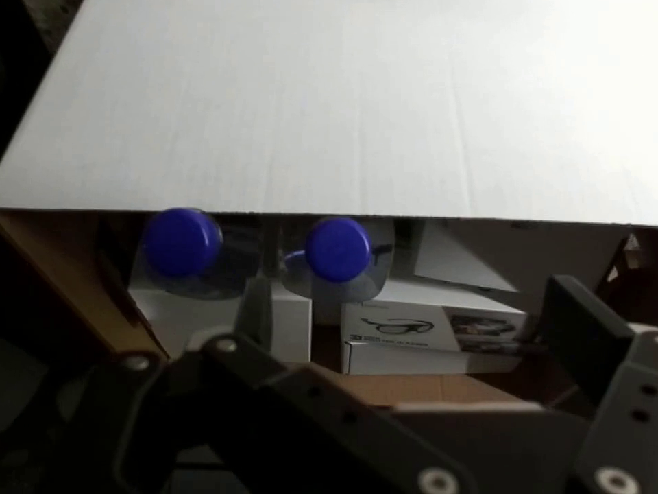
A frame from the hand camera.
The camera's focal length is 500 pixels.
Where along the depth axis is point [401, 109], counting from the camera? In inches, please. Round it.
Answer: That's 11 in.
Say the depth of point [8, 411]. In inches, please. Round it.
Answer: Depth: 102 in.
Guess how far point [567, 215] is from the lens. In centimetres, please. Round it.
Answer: Somewhere near 23 cm.
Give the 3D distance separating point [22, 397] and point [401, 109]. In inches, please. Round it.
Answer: Roughly 119 in in a straight line.
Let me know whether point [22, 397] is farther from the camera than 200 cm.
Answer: Yes
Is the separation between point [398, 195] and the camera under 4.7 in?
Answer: No
